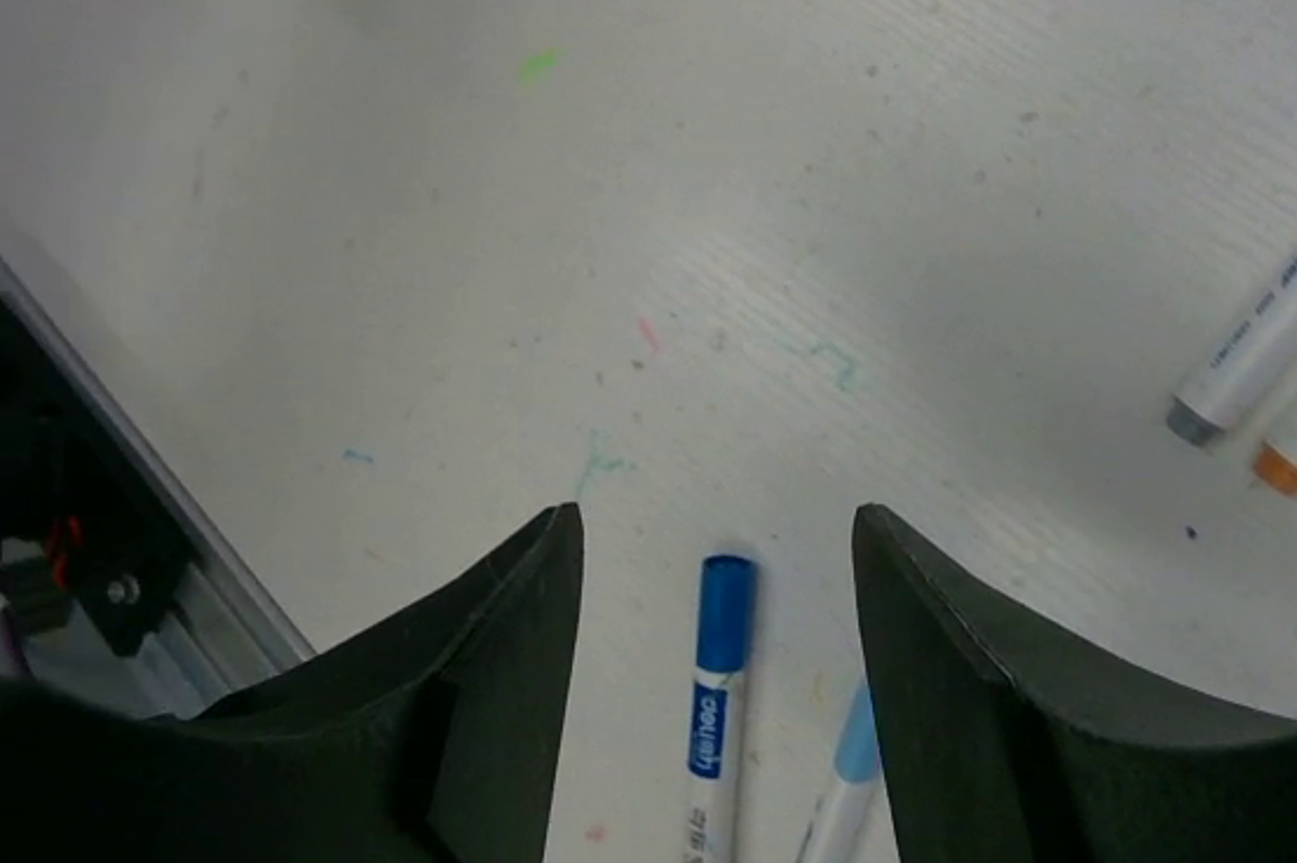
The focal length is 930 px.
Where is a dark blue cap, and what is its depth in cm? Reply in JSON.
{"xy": [730, 575], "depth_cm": 26.5}
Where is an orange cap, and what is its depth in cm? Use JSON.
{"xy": [1277, 470], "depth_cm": 20.2}
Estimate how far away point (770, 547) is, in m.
0.270
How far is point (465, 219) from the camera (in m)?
0.319
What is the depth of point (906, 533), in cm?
12.6
